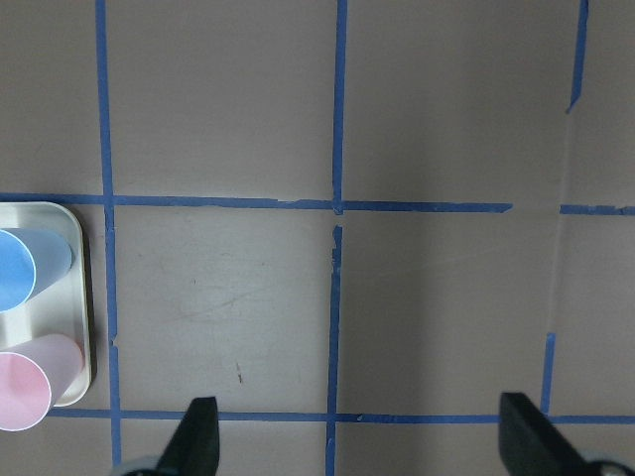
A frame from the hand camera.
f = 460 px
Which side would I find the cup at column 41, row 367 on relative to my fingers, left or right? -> The cup at column 41, row 367? left.
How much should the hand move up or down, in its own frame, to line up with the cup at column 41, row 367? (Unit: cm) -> Move 8.7 centimeters down.
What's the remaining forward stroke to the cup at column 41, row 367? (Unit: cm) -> 24.7 centimeters along the approach axis.
